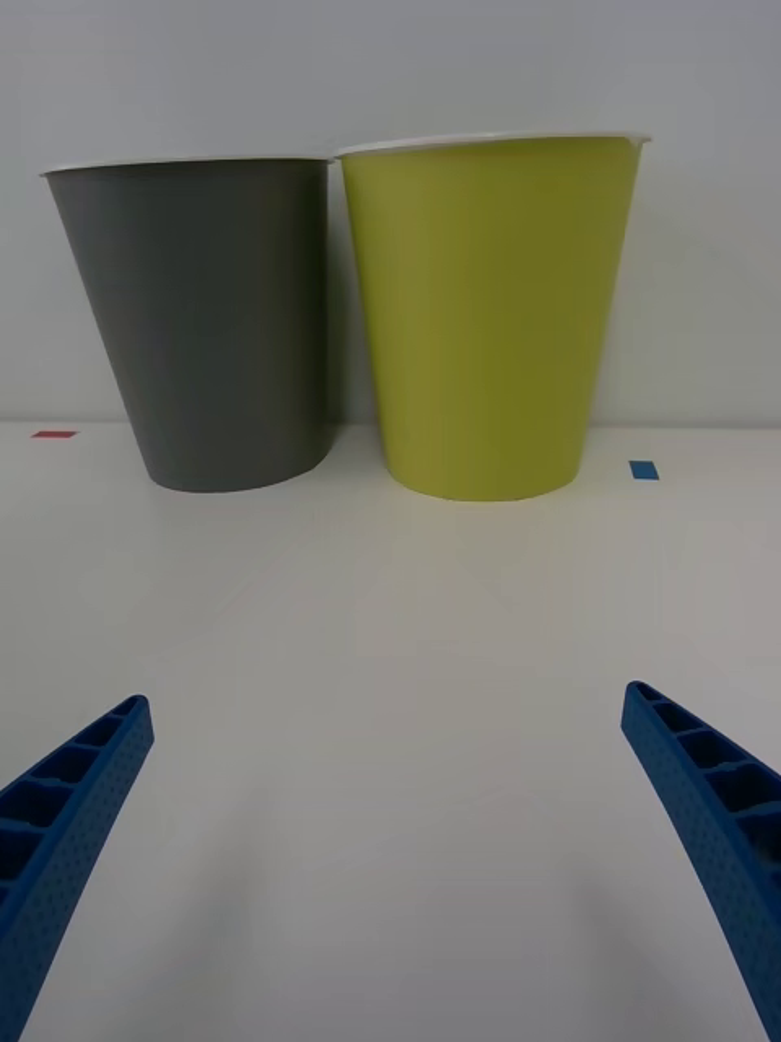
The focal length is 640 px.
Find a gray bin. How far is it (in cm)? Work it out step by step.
Location: (210, 313)
Endpoints: (185, 162), (190, 490)
Apparent size = sqrt((190 - 185)^2 + (490 - 162)^2) = 328 px
Physical size: about 22.8 cm
Depth = focal length * physical size / apparent size = 640 * 22.8 / 328 = 44.5 cm
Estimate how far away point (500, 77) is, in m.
0.471
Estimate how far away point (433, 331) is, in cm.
41.1
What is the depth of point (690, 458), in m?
0.520
